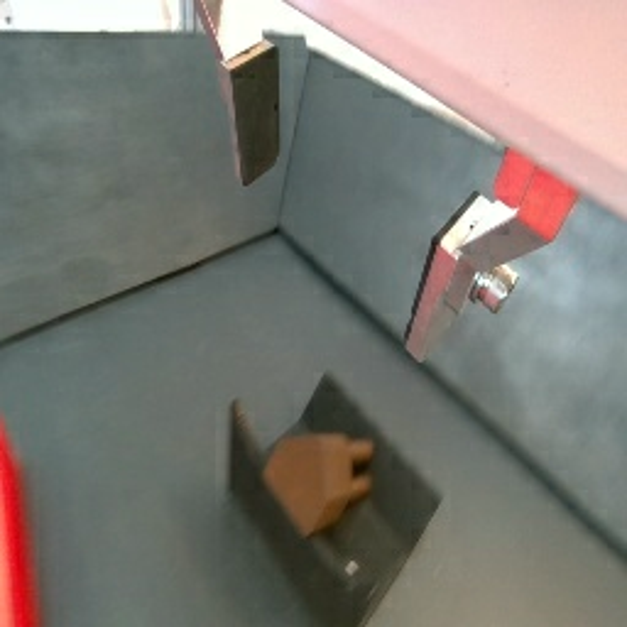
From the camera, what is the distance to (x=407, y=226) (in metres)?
0.45

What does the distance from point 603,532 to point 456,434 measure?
0.13 metres

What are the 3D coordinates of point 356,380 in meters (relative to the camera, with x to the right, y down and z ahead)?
(0.051, 0.049, 0.388)

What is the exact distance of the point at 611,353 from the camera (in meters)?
0.34

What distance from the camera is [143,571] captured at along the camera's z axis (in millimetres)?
251

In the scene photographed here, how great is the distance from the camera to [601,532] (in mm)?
322

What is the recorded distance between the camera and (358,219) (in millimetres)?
478

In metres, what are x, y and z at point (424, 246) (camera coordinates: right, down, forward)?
(0.135, -0.060, 0.436)

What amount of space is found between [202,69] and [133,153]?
126 millimetres

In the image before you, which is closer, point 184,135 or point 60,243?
point 60,243

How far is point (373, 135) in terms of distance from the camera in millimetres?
497

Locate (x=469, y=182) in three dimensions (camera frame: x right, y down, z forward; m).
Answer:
(0.185, -0.114, 0.433)

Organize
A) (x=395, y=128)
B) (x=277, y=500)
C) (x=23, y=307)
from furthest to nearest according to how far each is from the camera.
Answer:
(x=395, y=128) → (x=23, y=307) → (x=277, y=500)

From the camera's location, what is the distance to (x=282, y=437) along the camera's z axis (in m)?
0.33

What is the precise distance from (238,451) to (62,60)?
352 mm

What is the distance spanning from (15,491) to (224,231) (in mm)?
293

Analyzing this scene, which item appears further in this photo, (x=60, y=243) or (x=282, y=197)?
(x=282, y=197)

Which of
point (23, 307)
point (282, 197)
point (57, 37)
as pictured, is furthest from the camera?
point (282, 197)

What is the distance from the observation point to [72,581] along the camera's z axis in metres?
0.24

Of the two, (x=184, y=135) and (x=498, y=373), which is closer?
(x=498, y=373)

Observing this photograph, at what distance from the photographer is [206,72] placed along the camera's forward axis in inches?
18.71

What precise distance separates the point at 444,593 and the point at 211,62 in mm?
493

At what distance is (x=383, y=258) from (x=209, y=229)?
0.691ft
